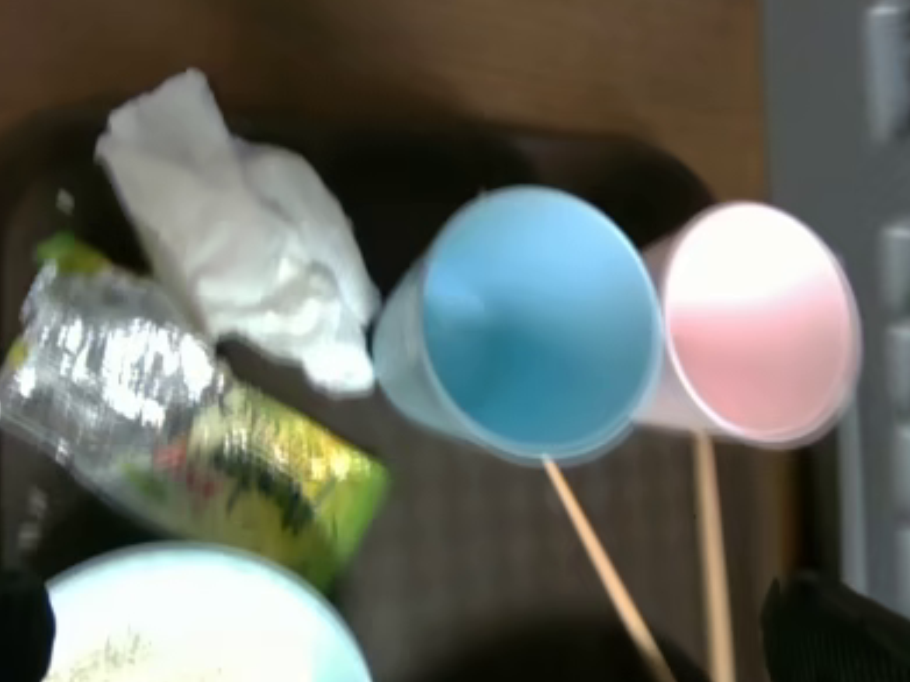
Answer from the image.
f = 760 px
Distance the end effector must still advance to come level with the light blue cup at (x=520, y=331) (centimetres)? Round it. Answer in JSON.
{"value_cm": 18}
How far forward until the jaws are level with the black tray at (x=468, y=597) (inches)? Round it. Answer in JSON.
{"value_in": 5}
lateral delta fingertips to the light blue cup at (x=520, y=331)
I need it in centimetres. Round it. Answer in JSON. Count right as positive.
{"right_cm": 4}
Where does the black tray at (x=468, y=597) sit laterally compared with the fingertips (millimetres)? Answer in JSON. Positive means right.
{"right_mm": 20}
